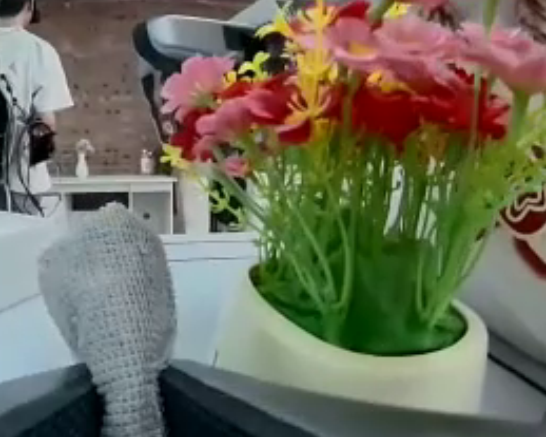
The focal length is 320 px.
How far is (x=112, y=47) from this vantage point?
2.44 m

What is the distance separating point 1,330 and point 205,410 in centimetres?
22.6

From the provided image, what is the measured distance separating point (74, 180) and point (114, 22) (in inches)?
61.58

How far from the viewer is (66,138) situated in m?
2.39

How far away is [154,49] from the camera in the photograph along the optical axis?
185 mm

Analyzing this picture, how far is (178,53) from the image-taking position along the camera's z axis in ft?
0.63

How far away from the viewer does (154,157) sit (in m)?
2.75

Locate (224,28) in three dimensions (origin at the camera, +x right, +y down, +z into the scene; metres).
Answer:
(-0.026, -0.140, 0.218)

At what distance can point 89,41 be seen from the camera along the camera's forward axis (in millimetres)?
2322

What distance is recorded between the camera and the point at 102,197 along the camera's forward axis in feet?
8.21

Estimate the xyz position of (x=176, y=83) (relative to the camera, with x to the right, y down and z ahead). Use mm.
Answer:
(-35, -54, 117)

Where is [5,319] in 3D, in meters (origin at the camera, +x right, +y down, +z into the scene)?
(-0.217, 0.094, 0.199)

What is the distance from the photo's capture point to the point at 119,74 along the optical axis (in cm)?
252.0

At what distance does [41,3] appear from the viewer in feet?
6.63

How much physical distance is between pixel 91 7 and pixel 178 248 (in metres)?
3.02
